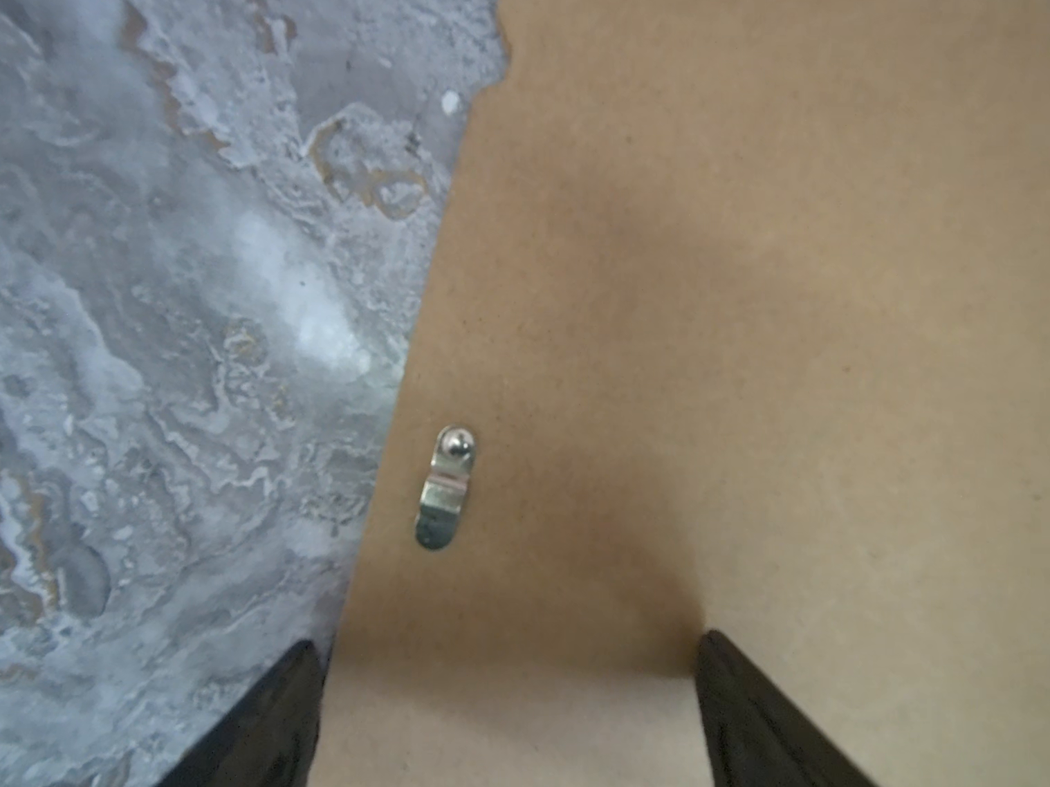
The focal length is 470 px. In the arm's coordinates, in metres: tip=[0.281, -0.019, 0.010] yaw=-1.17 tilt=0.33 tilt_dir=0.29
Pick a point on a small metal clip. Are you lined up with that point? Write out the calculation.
Small metal clip: at (454, 448)
Where the gripper would land: (504, 653)
Error right in the image ≈ -0.010 m
Error up in the image ≈ 0.041 m
Image right, in the arm's axes = (cos(yaw), sin(yaw)) = (cos(-1.17), sin(-1.17)) = (0.390, -0.921)
Image up, in the arm's axes = (-sin(yaw), cos(yaw)) = (0.921, 0.390)
Move = error right × image right + error up × image up = -0.010 × (0.390, -0.921) + 0.041 × (0.921, 0.390) = (0.034, 0.025) m
Goal = tip + move = (0.281, -0.019) + (0.034, 0.025) = (0.315, 0.006) m
Length of the move = √(0.034² + 0.025²) = 0.042 m
Lined up (within 0.02 m)? 0.042 ≥ 0.02, so no
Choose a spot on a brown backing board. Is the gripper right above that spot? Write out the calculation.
Brown backing board: at (800, 344)
Where the gripper would land: (504, 653)
Error right in the image ≈ 0.056 m
Error up in the image ≈ 0.060 m
Image right, in the arm's axes = (cos(yaw), sin(yaw)) = (cos(-1.17), sin(-1.17)) = (0.390, -0.921)
Image up, in the arm's axes = (-sin(yaw), cos(yaw)) = (0.921, 0.390)
Move = error right × image right + error up × image up = 0.056 × (0.390, -0.921) + 0.060 × (0.921, 0.390) = (0.077, -0.028) m
Goal = tip + move = (0.281, -0.019) + (0.077, -0.028) = (0.358, -0.047) m
Length of the move = √(0.077² + (-0.028)²) = 0.082 m
Lined up (within 0.02 m)? 0.082 ≥ 0.02, so no
